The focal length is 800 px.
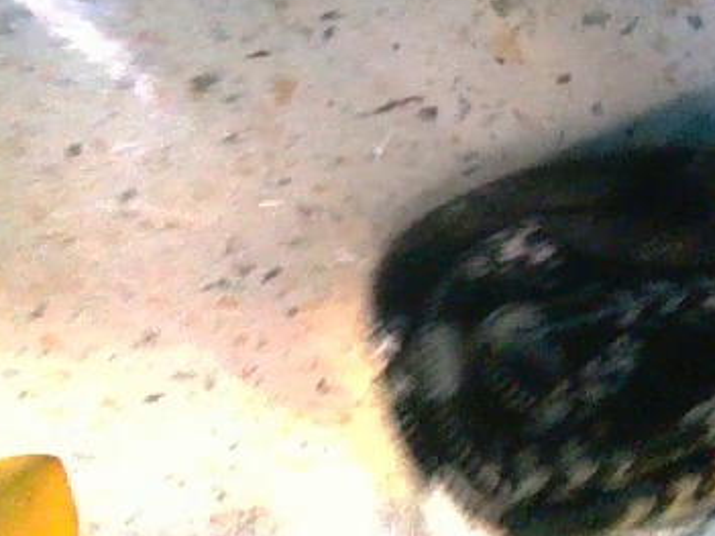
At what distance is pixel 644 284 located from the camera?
0.100m

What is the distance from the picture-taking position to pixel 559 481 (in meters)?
0.103

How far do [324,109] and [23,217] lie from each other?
0.037 meters

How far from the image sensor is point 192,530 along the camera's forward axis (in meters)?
0.161

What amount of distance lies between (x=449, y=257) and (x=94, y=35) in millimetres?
51

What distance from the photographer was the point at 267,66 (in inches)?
3.23

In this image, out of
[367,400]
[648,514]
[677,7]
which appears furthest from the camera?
[367,400]

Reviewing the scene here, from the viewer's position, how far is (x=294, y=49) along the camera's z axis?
0.081 m

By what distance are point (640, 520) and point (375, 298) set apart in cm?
4.6

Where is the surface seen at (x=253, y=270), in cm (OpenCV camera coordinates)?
(-1.4, 0.0, 10.6)

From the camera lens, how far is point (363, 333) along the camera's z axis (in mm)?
121

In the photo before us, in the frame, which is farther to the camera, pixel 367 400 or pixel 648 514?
pixel 367 400

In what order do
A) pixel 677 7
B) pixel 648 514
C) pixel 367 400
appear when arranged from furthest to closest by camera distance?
pixel 367 400 → pixel 648 514 → pixel 677 7

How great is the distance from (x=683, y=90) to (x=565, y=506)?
2.16 inches

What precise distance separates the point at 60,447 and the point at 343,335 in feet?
0.163

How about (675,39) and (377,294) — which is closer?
(675,39)

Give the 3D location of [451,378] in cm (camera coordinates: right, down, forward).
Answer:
(1.2, 1.4, 10.4)

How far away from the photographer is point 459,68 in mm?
86

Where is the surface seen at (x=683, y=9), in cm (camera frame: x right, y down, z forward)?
(3.6, -2.9, 8.4)

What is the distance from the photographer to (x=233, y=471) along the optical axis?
146 millimetres

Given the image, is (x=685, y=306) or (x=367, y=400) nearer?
(x=685, y=306)

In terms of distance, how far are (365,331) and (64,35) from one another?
6.2 centimetres

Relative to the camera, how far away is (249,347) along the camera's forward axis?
11.9 cm
